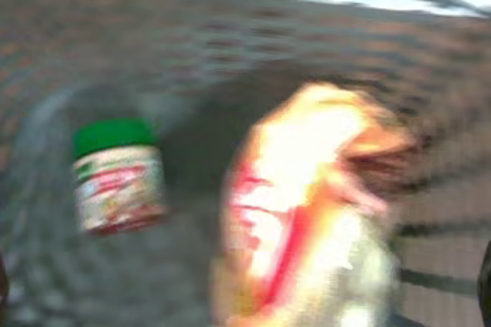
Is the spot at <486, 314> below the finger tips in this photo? Yes.
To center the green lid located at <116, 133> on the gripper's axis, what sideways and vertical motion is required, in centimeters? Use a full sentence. To line the gripper up with the green lid located at <116, 133> in its own frame, it should move 11.0 centimeters to the left and 11.1 centimeters down.
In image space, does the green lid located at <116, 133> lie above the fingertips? Yes.
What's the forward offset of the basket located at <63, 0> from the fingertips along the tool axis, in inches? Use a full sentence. Counting only the direction the gripper points, the basket located at <63, 0> is ahead of the jaw tips by 8.8 inches.
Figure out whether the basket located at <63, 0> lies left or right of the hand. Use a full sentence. For alignment with the basket located at <63, 0>, the direction of travel is left.
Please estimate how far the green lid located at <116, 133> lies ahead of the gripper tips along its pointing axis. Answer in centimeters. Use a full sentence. For the fingertips to be even with the green lid located at <116, 133>, the arm must advance 25.8 centimeters.
